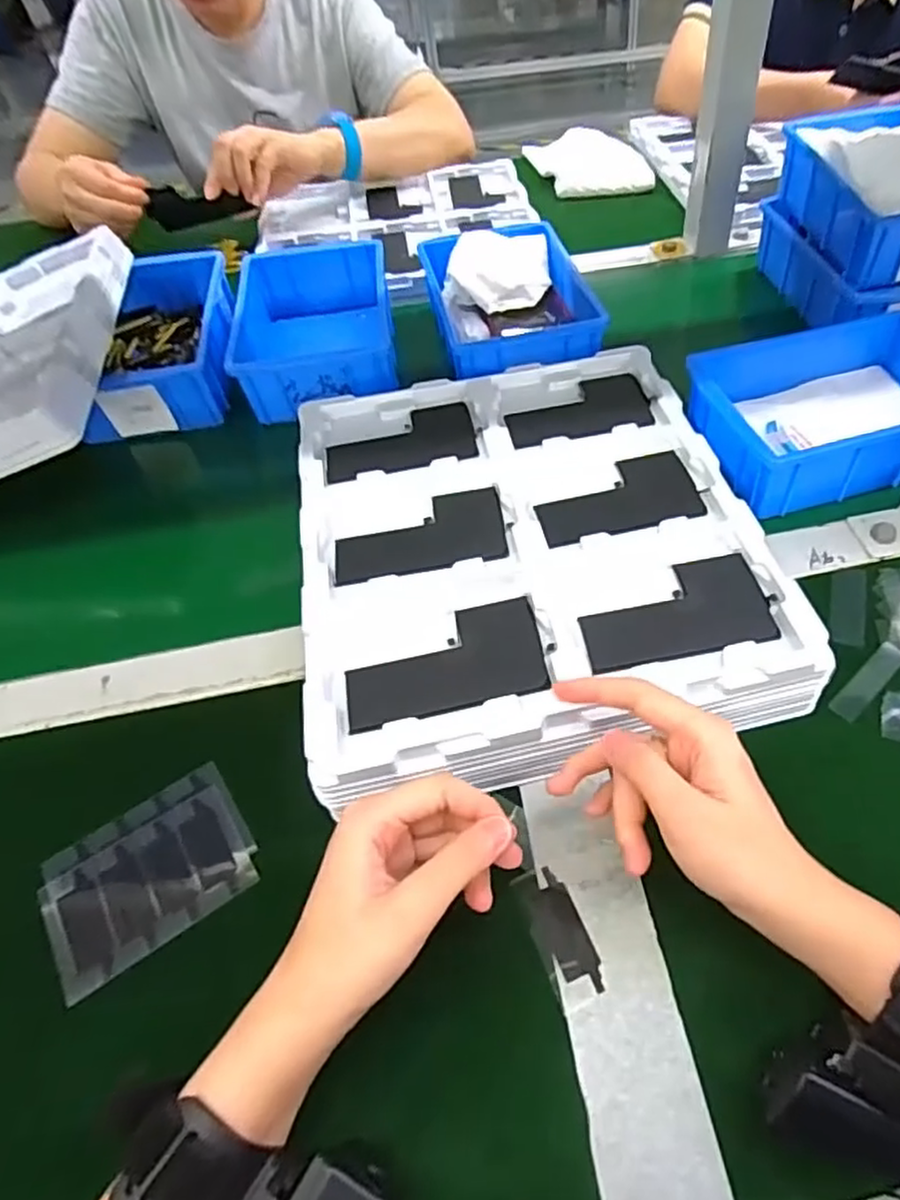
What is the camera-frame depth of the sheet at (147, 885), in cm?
35.1
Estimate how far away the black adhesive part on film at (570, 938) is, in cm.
32.7
